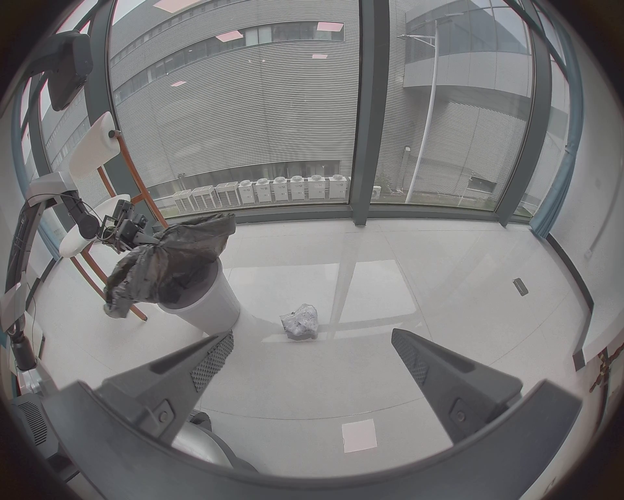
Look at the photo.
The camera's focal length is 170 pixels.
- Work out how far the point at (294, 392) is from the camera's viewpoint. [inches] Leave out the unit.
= 16.2
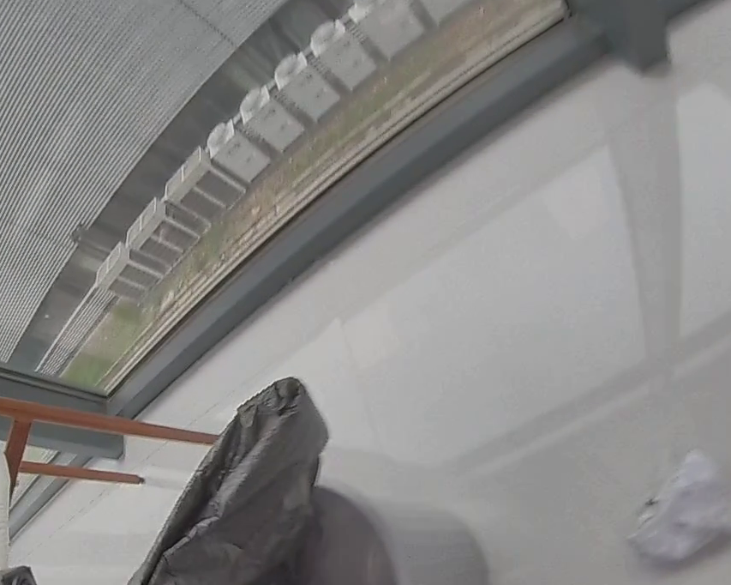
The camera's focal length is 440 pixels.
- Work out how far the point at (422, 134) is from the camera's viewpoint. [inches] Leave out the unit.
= 30.1
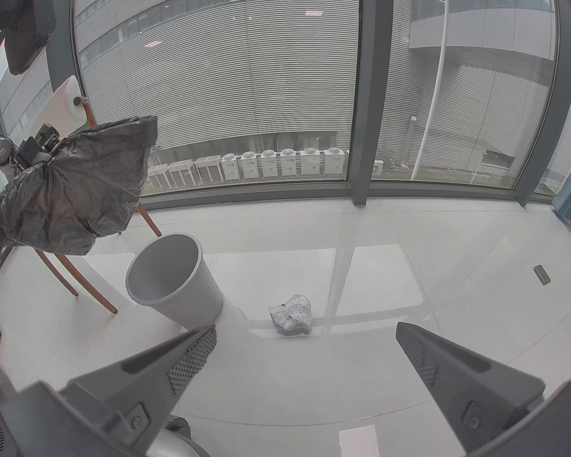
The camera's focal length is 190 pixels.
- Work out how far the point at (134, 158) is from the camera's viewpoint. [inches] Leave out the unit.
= 10.2
